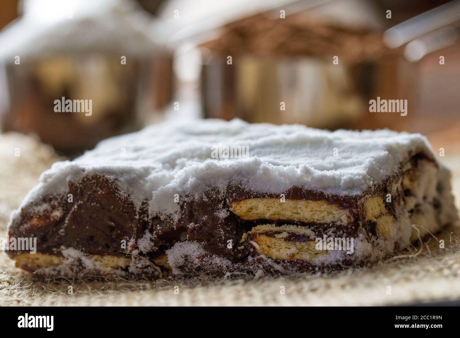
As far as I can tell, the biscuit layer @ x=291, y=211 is 19.9 centimetres from the camera.
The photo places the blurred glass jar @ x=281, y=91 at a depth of 36.9 centimetres.
